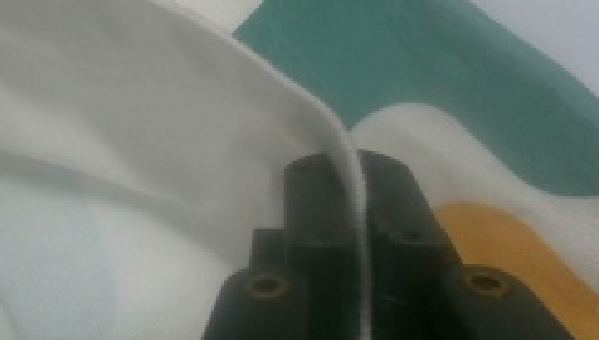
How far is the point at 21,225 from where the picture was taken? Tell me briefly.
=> About 167 mm from the camera.
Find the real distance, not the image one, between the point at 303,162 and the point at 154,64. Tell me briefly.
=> Around 61 mm.
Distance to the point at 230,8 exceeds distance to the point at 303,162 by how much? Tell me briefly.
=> Roughly 124 mm farther from the camera.
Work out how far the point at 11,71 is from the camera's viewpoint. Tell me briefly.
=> 163 mm.
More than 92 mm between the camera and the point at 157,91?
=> yes
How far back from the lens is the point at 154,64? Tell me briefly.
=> The camera is 147 mm from the point at 154,64.
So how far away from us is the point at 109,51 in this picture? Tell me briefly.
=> I'd say 150 mm.
